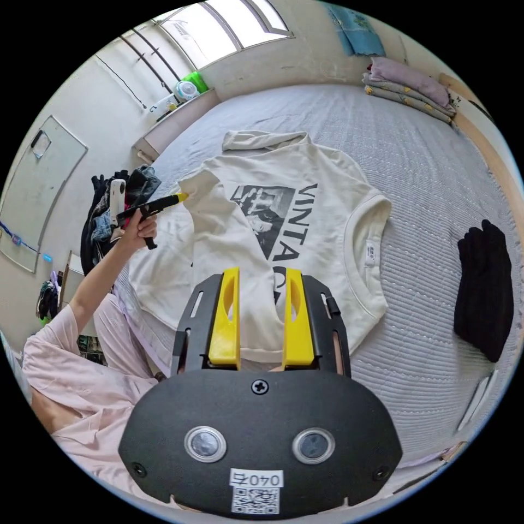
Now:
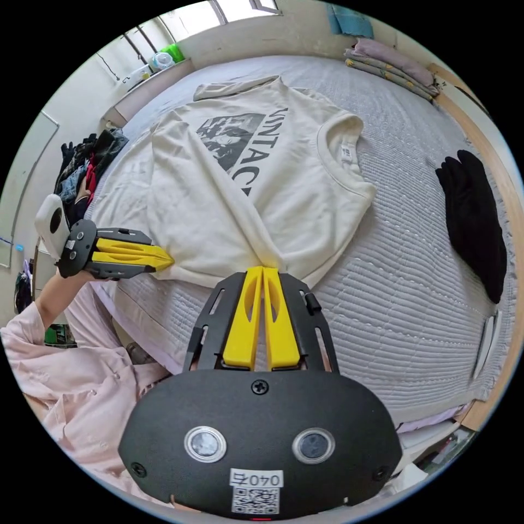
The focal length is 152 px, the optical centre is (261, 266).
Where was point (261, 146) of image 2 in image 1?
[291, 240]
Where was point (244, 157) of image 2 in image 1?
[275, 253]
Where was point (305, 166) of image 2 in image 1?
[330, 272]
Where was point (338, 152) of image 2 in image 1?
[362, 252]
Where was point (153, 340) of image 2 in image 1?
hidden
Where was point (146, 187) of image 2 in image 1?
[187, 262]
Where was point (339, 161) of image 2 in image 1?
[361, 268]
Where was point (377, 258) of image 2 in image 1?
[377, 360]
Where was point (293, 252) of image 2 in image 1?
hidden
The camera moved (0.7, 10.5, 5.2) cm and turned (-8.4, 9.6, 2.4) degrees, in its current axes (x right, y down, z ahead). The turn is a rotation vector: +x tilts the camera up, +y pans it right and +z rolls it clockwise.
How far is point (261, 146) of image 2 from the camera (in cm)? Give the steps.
In image 1: (291, 240)
Lens distortion: too large to triangulate
Estimated depth ≈ 19.1 cm
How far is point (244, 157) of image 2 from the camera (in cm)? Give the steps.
In image 1: (275, 253)
Lens distortion: too large to triangulate
Estimated depth ≈ 19.1 cm
